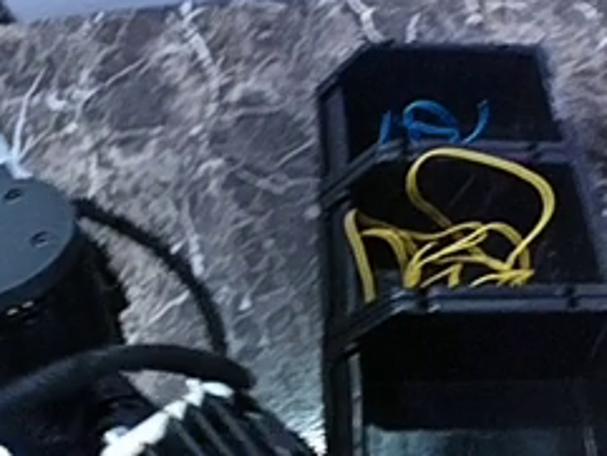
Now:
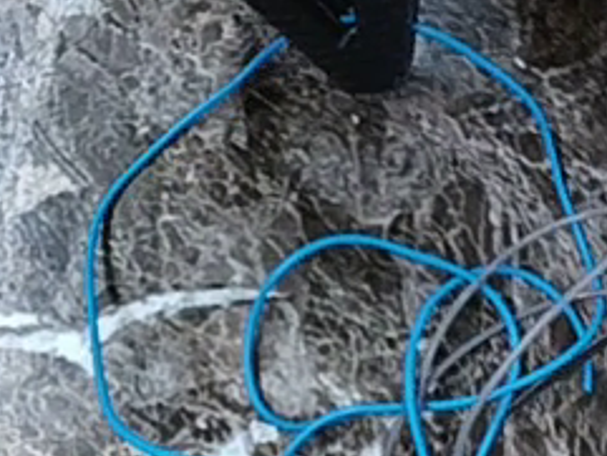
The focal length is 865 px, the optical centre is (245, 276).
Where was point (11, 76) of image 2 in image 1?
out of view
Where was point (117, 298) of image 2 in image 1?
out of view
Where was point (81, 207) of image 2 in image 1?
out of view
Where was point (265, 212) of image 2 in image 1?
out of view
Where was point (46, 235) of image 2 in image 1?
out of view
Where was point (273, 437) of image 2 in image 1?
out of view
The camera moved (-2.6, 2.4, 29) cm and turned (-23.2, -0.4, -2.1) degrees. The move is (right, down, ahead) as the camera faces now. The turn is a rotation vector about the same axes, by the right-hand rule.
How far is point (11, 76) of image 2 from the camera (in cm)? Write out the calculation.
In image 1: out of view, so can't triangulate
Estimated depth: about 21.0 cm
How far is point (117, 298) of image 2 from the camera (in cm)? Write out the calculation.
In image 1: out of view, so can't triangulate
Estimated depth: about 19.5 cm
